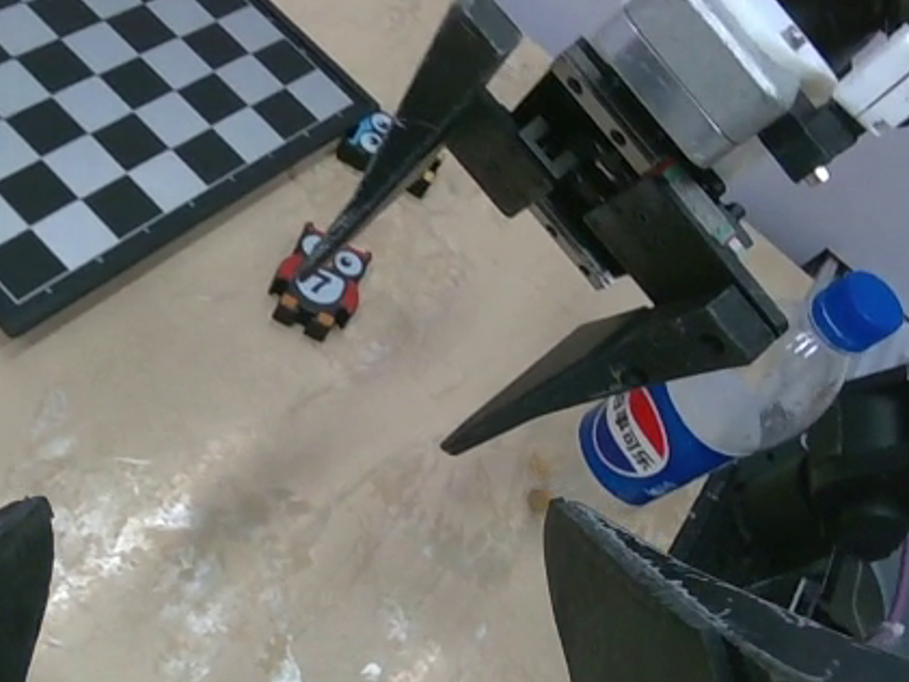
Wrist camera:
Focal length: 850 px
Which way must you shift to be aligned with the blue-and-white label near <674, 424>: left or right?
right
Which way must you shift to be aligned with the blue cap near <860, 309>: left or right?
right
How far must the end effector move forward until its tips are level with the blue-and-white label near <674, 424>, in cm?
17.3 cm
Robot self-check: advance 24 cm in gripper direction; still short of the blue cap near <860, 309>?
no
